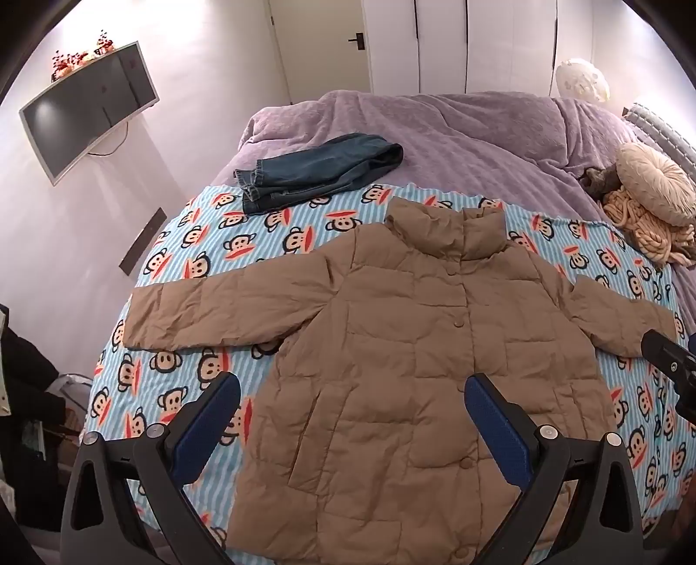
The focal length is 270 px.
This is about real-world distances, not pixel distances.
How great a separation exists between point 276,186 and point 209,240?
196 mm

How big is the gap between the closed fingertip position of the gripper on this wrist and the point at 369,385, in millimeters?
228

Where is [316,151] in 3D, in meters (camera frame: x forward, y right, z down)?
(0.681, -0.096, -0.411)

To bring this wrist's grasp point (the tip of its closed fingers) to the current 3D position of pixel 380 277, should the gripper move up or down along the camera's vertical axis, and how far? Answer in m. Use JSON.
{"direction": "up", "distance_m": 0.063}

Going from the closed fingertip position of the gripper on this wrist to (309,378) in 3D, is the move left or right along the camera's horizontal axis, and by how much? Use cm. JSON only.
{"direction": "left", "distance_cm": 5.5}

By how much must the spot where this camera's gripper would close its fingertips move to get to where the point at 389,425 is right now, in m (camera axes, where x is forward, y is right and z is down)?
(0.177, 0.050, 0.128)

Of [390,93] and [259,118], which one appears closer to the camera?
[259,118]

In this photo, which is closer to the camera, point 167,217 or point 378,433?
point 378,433

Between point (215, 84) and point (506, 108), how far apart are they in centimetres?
177.4

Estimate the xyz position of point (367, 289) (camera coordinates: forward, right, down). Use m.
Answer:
(0.405, 0.027, -0.010)

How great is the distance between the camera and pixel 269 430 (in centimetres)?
31.7

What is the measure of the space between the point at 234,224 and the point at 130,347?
36.4 centimetres

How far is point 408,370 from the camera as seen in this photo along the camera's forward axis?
1.141ft

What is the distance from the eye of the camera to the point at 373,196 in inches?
23.51

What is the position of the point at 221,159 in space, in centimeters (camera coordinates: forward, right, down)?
(153.1, -88.9, -94.6)

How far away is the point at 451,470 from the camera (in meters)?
0.265

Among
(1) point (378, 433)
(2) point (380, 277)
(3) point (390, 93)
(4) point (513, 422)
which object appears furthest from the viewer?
(3) point (390, 93)

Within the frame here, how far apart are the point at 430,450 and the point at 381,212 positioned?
466mm

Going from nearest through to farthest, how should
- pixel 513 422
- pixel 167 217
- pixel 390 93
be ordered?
pixel 513 422 → pixel 167 217 → pixel 390 93

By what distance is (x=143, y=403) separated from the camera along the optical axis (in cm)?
35.1

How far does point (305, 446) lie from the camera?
0.981ft

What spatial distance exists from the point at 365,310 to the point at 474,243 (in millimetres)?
238

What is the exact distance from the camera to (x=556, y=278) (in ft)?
1.354

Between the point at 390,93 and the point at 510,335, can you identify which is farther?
the point at 390,93

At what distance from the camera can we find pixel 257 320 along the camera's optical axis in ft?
1.427

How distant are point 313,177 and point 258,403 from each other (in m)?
0.512

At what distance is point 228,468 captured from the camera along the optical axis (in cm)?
30.4
